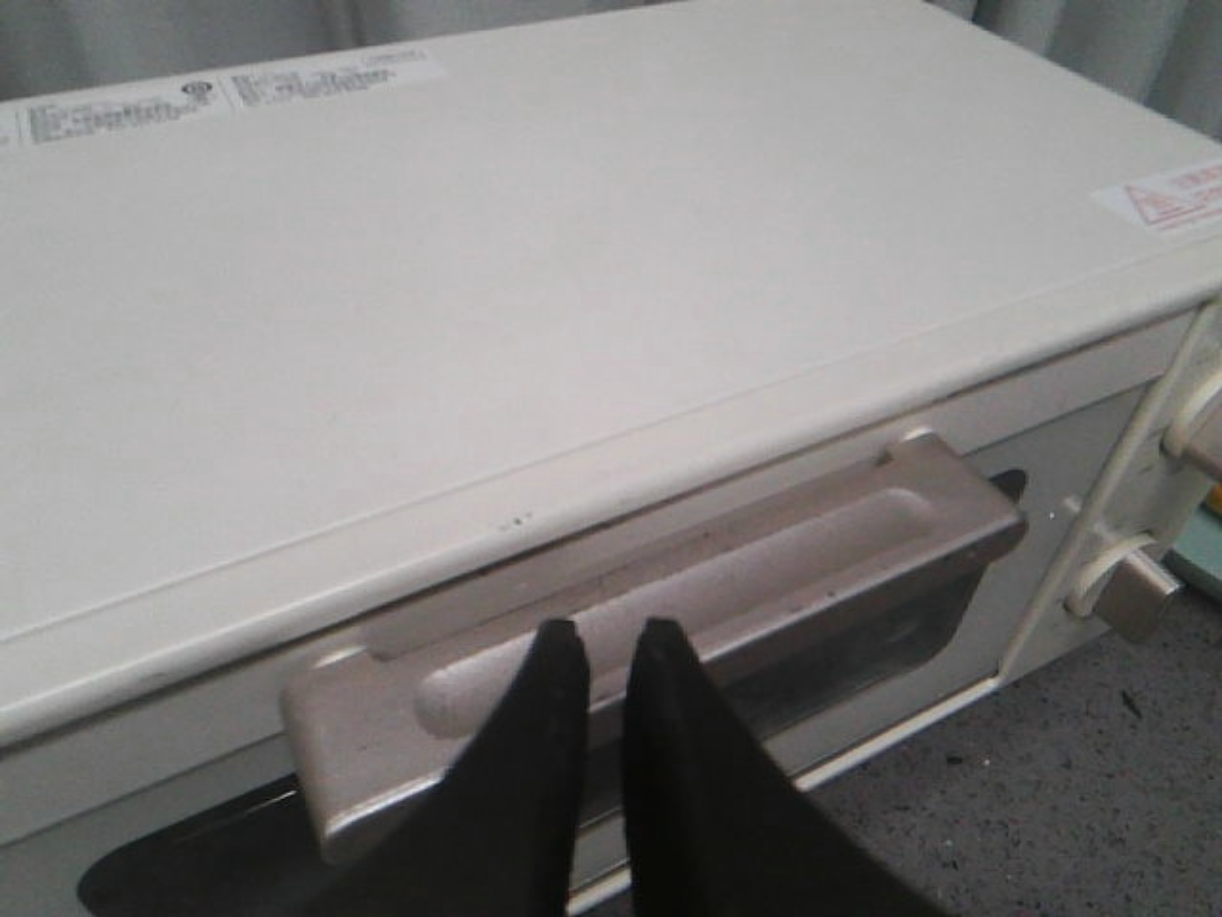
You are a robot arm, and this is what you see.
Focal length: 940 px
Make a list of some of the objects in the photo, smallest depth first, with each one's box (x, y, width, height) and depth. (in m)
1. metal drawer handle: [283, 434, 742, 428], 0.160 m
2. white metal cabinet: [0, 0, 1222, 907], 0.172 m

